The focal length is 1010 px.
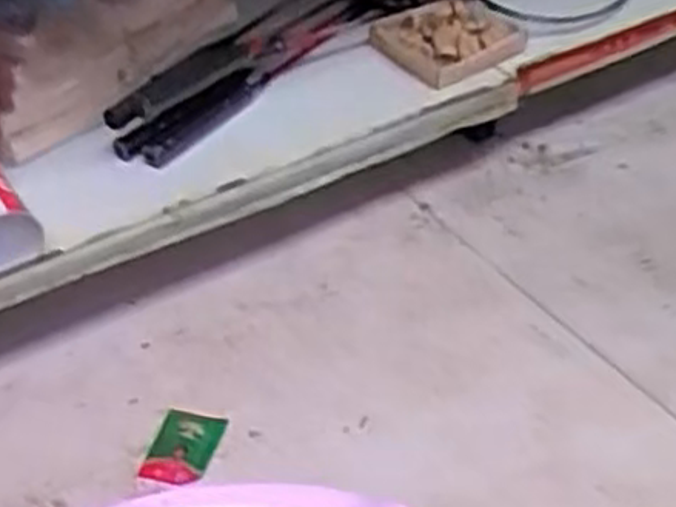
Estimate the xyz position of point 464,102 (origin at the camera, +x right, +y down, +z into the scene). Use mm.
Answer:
(147, -176, 1201)

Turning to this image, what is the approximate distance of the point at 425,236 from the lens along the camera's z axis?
1131mm

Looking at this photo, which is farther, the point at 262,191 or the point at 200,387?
the point at 262,191

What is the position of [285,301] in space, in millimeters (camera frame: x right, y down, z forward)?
(-53, 48, 1021)

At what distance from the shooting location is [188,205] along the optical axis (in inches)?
37.44

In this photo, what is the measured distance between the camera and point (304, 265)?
1.059m

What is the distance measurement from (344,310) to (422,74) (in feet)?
1.080

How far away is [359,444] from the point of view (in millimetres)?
894

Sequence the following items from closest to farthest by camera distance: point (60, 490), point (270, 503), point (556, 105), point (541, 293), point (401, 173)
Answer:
point (270, 503) < point (60, 490) < point (541, 293) < point (401, 173) < point (556, 105)

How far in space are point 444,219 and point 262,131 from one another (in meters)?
0.237

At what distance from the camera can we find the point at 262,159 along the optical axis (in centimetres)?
104.9

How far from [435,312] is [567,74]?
1.356ft

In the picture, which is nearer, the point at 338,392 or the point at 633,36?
the point at 338,392

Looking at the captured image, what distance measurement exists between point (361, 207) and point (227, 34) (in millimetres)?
245

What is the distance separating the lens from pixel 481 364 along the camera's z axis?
1021 millimetres

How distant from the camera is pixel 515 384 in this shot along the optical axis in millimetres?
989

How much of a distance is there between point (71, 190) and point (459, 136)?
46.0 centimetres

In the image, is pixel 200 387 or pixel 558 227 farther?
pixel 558 227

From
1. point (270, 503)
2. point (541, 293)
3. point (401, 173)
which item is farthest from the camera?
point (401, 173)

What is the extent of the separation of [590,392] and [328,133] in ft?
1.254

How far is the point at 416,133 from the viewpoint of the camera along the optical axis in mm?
1172

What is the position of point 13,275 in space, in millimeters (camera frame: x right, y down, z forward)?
(-280, 18, 863)

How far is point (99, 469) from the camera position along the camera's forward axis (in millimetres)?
860
